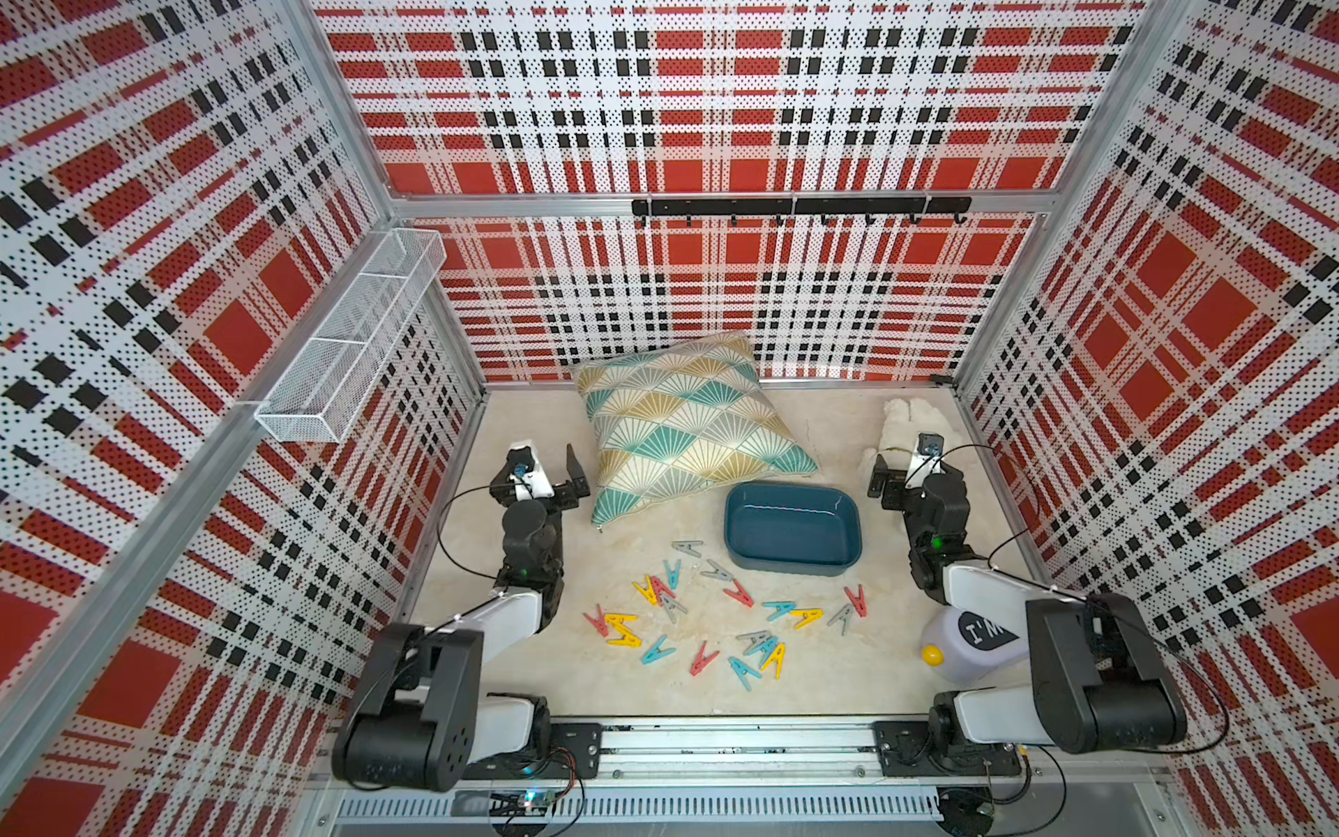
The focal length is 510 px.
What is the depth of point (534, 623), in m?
0.636
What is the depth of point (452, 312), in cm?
112.5
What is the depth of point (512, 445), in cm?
72.9
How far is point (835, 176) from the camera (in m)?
0.901
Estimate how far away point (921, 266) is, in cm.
104.7
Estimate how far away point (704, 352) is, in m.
1.095
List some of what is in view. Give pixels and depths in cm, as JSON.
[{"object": "white wire mesh shelf", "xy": [351, 347], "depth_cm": 76.6}, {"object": "teal yellow patterned pillow", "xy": [678, 420], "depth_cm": 95.9}]
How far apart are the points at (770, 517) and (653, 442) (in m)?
0.278
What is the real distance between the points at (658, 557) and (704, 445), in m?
0.226
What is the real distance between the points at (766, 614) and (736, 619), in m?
0.054
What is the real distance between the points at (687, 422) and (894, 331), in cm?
57.5
